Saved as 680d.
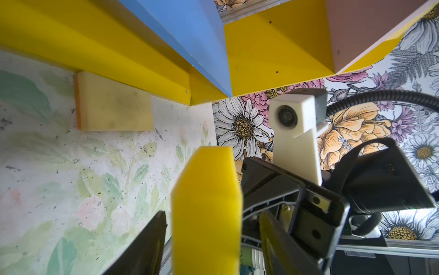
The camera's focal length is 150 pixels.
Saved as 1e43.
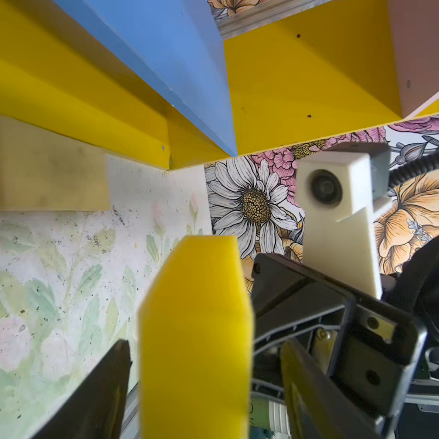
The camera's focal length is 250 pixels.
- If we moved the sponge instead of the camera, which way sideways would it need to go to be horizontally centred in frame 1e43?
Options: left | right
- right
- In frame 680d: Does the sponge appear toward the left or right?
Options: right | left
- left
